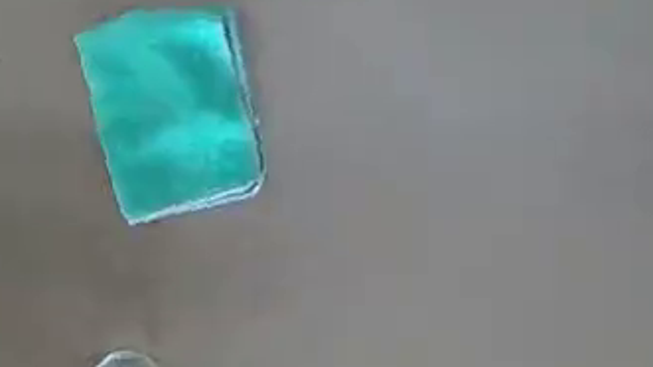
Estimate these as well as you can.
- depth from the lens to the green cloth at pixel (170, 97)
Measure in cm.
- about 55.5 cm
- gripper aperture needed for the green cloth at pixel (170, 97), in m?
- about 0.113 m
